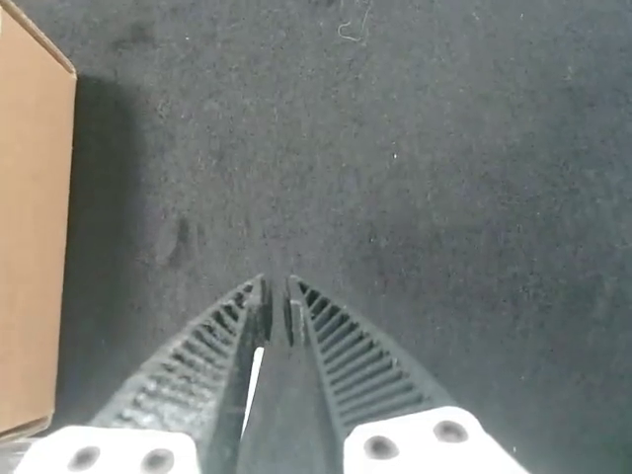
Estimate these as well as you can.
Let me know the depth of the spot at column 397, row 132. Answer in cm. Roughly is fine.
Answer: 19 centimetres
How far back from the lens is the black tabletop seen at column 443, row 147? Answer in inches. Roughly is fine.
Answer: 7 inches
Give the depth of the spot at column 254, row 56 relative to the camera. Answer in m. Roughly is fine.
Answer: 0.20 metres
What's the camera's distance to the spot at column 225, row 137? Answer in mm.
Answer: 194 millimetres
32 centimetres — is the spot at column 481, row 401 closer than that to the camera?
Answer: Yes
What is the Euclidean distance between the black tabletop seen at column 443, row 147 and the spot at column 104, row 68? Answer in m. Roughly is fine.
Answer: 0.15 metres
